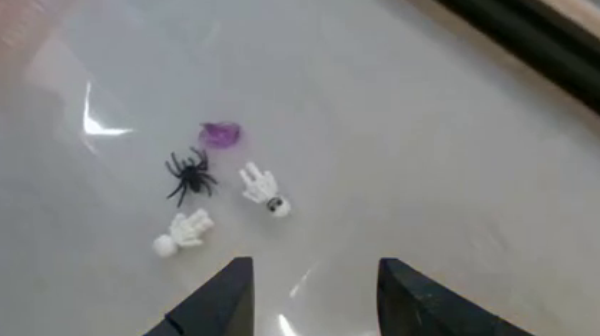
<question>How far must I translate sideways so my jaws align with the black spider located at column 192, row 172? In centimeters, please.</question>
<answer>6.2 cm left</answer>
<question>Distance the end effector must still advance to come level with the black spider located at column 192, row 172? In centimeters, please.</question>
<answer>16.0 cm</answer>
